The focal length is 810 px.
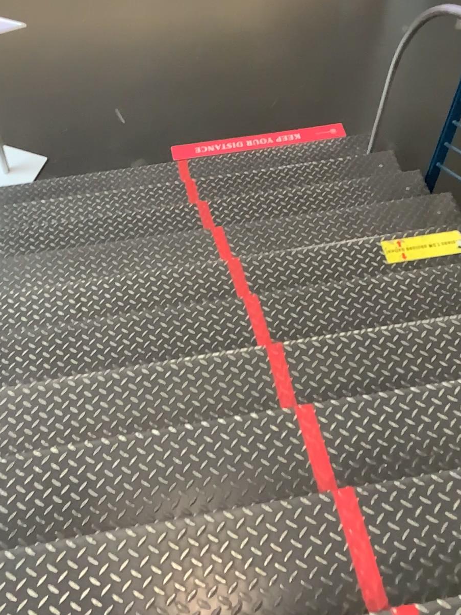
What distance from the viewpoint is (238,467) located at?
6.77 ft

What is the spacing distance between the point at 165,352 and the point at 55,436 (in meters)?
0.50

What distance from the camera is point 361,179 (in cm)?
383

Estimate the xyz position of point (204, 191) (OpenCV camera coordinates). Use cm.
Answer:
(-12, -55, 383)

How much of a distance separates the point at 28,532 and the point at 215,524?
16.9 inches

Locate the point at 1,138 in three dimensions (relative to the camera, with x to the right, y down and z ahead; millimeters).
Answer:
(-1301, -961, 4513)

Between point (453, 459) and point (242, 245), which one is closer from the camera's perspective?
point (453, 459)

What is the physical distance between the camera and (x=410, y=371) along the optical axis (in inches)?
92.7

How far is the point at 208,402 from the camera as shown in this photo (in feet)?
7.66

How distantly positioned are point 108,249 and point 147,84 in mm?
1848

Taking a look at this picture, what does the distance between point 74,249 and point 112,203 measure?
0.51 metres

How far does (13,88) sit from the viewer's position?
4.69m

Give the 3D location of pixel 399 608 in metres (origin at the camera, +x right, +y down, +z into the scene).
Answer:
(0.31, 0.55, 1.55)

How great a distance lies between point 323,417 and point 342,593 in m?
0.56

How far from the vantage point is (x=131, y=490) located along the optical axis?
1999 mm

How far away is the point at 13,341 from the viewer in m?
2.66

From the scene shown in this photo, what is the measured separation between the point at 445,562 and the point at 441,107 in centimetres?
335

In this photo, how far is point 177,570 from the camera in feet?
5.78

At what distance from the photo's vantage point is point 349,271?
2.96 m
